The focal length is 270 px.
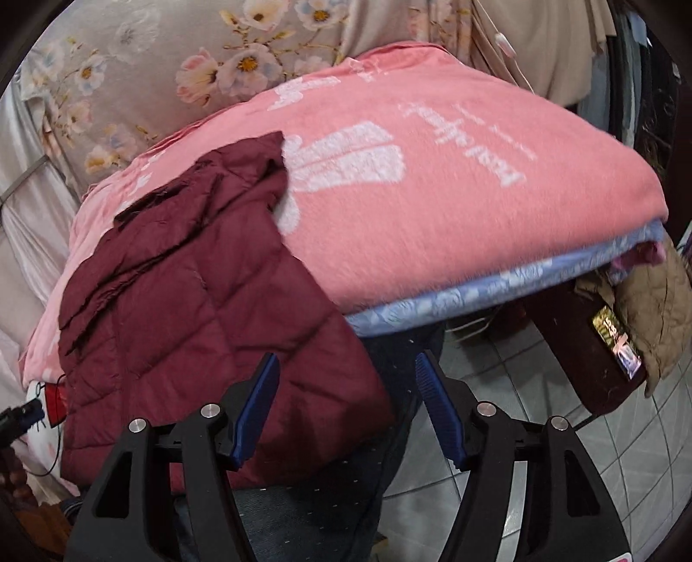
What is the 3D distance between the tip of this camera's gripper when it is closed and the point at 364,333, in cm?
5.6

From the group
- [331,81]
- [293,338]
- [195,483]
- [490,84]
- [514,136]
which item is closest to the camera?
[195,483]

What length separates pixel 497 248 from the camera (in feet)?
0.537

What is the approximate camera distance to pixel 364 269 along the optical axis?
7.22 inches

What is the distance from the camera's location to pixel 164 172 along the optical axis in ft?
2.016

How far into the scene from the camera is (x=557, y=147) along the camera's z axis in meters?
0.208

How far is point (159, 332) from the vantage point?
0.188m

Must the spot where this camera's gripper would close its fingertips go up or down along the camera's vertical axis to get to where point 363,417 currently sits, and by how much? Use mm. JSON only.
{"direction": "down", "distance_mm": 29}

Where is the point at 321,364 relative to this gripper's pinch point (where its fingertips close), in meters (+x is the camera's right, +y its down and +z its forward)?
(-0.016, 0.004, 0.014)

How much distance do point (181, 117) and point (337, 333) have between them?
105.7cm

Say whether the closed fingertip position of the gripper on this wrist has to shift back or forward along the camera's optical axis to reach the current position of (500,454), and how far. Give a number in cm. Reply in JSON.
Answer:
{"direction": "back", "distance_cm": 7.8}

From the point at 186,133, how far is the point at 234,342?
1.020 meters

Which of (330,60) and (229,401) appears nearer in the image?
(229,401)

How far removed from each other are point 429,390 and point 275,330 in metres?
0.103

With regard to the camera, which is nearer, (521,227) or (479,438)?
(479,438)

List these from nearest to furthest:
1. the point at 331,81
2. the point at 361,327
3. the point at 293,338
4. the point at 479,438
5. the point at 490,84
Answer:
the point at 479,438, the point at 293,338, the point at 361,327, the point at 490,84, the point at 331,81

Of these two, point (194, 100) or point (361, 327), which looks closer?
point (361, 327)

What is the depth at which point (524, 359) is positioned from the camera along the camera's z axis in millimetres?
430

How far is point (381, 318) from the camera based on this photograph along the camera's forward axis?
0.583 feet

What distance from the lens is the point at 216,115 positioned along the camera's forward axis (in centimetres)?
74.4

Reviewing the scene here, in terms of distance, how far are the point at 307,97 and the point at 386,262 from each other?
2.066 feet

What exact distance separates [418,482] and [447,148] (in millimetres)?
473

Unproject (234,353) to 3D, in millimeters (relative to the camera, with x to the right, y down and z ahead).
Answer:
(-75, 42, 163)

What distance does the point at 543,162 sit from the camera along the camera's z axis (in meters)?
0.194

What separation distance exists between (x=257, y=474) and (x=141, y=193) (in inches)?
32.32

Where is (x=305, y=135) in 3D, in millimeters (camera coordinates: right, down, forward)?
(-68, -246, 371)

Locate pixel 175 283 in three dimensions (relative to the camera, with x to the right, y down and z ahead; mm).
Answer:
(-163, -7, 216)
